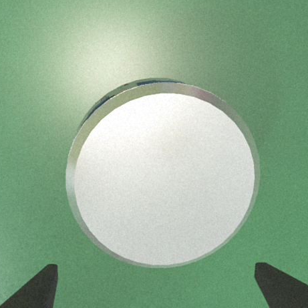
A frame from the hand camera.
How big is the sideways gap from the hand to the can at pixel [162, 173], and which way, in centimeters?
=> right 0.9 cm
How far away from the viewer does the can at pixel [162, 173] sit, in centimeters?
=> 17.1 cm
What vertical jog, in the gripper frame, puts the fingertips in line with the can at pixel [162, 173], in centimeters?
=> up 0.9 cm
